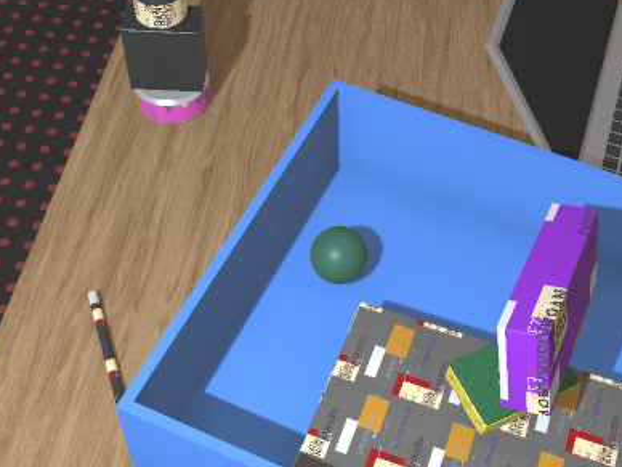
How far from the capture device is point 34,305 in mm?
946

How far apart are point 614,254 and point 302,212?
316mm

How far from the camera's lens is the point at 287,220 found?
3.158 feet

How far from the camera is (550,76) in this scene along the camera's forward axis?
100.4 centimetres

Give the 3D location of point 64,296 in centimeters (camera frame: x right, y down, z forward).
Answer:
(-23.7, 6.0, 95.3)

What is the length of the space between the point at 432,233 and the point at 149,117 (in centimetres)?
34.2

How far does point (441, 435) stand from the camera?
0.800 m

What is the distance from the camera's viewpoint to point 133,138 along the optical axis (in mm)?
1081

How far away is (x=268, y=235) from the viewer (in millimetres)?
921

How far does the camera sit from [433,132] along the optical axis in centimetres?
95.0

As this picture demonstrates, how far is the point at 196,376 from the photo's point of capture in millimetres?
870

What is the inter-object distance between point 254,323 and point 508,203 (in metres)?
0.281

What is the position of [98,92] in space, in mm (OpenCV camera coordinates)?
(-242, -161, 1125)
